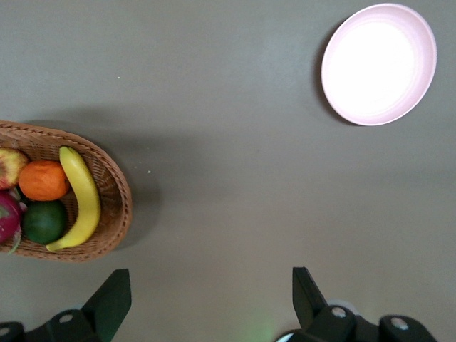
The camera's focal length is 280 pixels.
- Relative to the hand, does the dark green fruit at (44, 221) fall on the left or right?
- It's left for the dark green fruit at (44, 221).
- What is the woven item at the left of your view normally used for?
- Holding or carrying things
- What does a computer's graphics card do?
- It processes the images and video that are shown on the screen.
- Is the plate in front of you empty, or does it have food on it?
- It's empty
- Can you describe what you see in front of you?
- A woven basket of colourful fruit, including a banana, sits at the left on a plain grey surface. A round pale pink plate is at the upper right. Two black gripper fingers reach in from the bottom edge.
- How far does the hand have to reach forward to get level with the dark green fruit at (44, 221)?
- Something like 311 millimeters.
